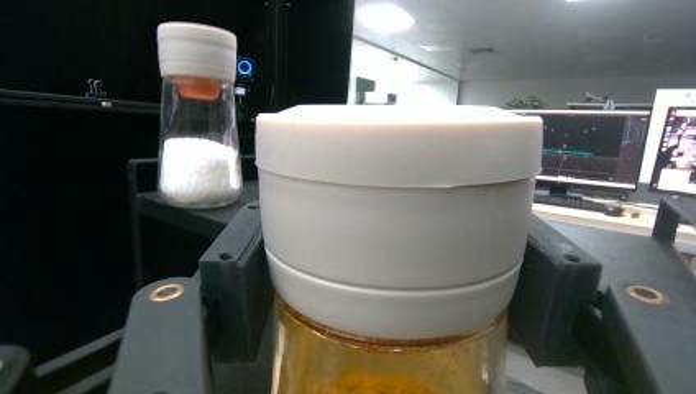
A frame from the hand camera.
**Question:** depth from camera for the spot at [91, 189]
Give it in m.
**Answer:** 1.132m

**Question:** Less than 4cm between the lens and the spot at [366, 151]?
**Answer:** No

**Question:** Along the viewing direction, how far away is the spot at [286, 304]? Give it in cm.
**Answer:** 7.5cm

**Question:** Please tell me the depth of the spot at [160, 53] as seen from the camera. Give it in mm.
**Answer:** 259mm

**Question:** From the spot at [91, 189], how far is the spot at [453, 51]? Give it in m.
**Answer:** 4.610m

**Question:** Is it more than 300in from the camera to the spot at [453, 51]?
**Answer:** No

